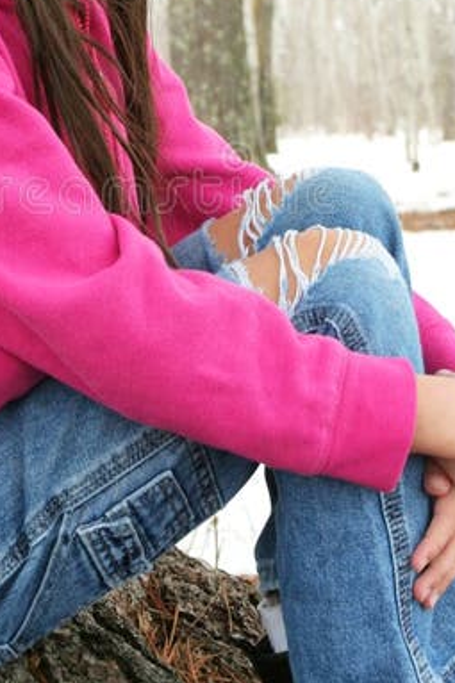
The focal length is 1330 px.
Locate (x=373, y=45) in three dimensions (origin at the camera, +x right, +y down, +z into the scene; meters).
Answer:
(3.05, -6.13, 27.37)

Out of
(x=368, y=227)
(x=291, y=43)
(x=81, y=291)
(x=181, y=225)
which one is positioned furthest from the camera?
(x=291, y=43)

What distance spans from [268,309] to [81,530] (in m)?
0.30

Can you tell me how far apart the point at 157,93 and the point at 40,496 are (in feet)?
2.60

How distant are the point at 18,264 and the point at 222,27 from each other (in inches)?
261

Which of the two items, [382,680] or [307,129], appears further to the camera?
[307,129]

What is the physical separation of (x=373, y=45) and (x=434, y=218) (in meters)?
17.5

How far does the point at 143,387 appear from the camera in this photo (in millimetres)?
1307

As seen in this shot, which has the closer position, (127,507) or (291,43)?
(127,507)

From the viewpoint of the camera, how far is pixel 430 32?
30.5m

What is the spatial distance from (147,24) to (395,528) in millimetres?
834

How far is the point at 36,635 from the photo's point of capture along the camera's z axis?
1.48 m

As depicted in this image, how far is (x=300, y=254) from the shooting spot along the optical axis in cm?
152

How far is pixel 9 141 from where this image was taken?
1329 mm

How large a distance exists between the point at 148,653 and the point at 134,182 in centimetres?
59

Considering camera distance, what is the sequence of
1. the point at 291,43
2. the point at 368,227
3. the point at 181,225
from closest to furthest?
the point at 368,227 → the point at 181,225 → the point at 291,43

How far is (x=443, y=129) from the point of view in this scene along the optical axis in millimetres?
21623

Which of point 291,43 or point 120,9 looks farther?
point 291,43

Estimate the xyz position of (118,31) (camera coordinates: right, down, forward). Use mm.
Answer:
(-152, -436, 1838)

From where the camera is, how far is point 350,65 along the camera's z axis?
32658 mm

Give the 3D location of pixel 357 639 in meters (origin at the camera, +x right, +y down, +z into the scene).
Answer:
(0.13, 0.30, 1.41)

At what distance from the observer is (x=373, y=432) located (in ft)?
4.40

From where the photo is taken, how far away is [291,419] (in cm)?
132
